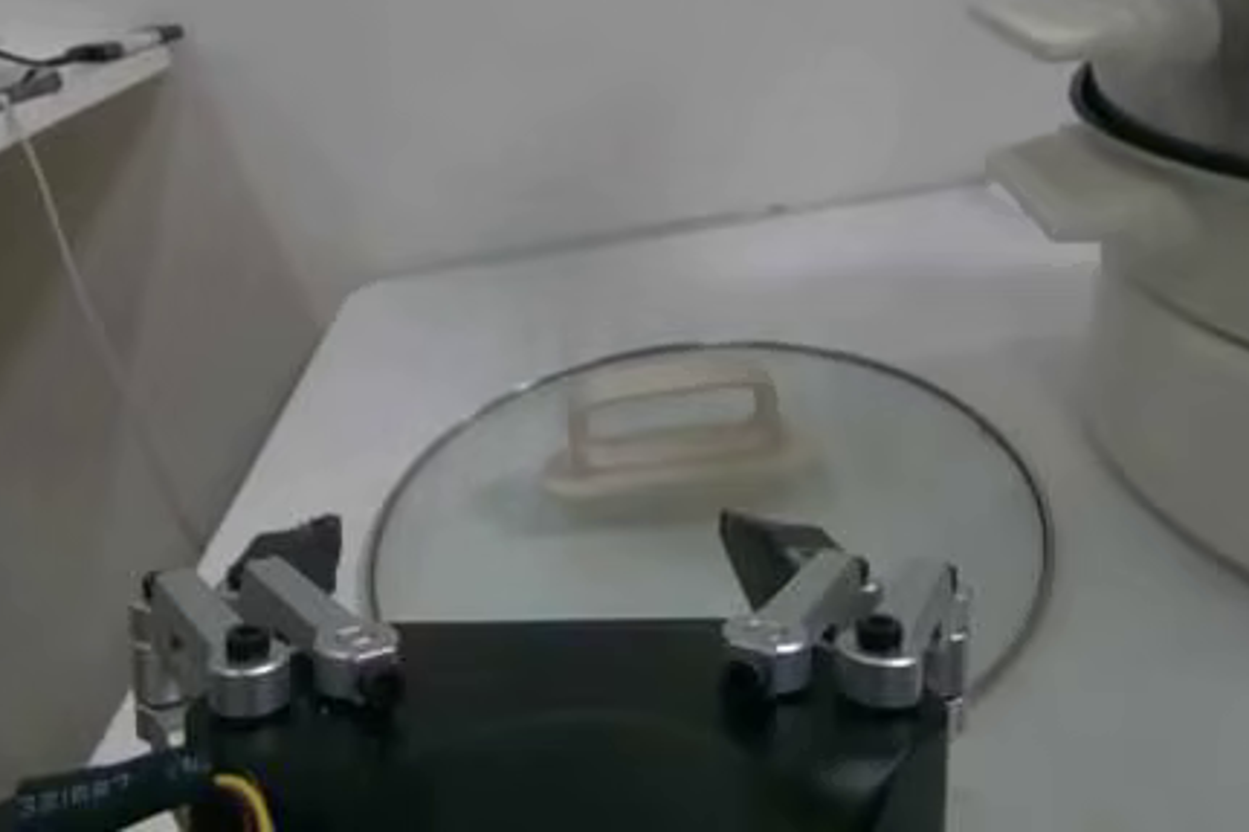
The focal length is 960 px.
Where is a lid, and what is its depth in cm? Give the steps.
Position in the image: (549, 520)
Endpoints: (416, 461), (1049, 536)
Span in pixels = sqrt((1049 - 416)**2 + (536 - 461)**2) = 637 px
True span ~ 28.6 cm
Distance from the camera = focal length * true span / span in pixels = 960 * 28.6 / 637 = 43.1 cm
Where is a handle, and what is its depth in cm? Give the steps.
Position in the image: (1096, 10)
Endpoints: (972, 9), (1218, 14)
Span in pixels = sqrt((1218 - 972)**2 + (14 - 9)**2) = 246 px
True span ~ 7.8 cm
Distance from the camera = focal length * true span / span in pixels = 960 * 7.8 / 246 = 30.4 cm
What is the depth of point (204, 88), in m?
0.735
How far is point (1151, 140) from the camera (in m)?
0.300
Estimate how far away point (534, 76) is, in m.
0.697
